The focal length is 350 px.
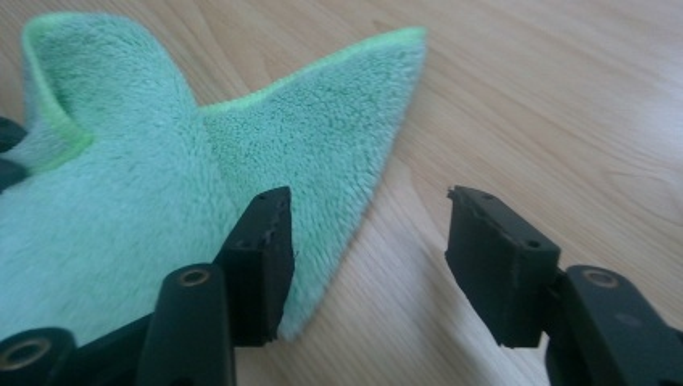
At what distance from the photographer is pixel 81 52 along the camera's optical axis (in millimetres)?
133

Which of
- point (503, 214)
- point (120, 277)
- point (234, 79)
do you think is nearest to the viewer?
point (503, 214)

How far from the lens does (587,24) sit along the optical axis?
0.167 metres

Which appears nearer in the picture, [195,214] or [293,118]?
[195,214]

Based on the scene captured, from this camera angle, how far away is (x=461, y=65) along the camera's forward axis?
6.36 inches

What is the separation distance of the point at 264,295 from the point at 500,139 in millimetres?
117

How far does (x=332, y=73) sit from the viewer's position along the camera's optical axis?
0.468 feet

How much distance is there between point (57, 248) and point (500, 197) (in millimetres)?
153

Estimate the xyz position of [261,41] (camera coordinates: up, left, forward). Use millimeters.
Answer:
(77, 40, 178)

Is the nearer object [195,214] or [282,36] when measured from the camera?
[195,214]

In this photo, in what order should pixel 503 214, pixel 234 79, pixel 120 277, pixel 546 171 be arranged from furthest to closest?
pixel 234 79
pixel 546 171
pixel 120 277
pixel 503 214

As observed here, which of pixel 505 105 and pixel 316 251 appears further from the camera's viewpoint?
pixel 505 105

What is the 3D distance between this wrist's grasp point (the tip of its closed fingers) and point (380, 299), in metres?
0.031

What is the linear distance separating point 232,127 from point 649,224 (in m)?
0.160

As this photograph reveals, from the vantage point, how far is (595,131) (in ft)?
0.464

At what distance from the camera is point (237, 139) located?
0.454ft

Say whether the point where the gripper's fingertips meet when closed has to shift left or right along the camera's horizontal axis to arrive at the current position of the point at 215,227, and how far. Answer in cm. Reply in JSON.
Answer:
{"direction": "left", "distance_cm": 5.0}

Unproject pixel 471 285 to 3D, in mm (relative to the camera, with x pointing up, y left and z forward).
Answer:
(-23, -32, 87)

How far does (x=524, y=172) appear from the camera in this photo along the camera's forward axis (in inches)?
5.35

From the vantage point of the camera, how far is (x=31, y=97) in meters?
0.125

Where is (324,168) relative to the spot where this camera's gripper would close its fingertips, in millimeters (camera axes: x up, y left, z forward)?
(15, 15, 12)

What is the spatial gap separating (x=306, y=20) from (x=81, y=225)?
0.458ft

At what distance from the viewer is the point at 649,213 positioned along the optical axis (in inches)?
4.94

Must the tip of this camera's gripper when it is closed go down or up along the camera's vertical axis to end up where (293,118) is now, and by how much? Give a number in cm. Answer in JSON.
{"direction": "up", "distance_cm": 3.6}

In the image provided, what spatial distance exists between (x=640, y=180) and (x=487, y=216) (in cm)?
9.4

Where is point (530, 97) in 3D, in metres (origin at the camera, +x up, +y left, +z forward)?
(0.041, -0.082, 0.151)
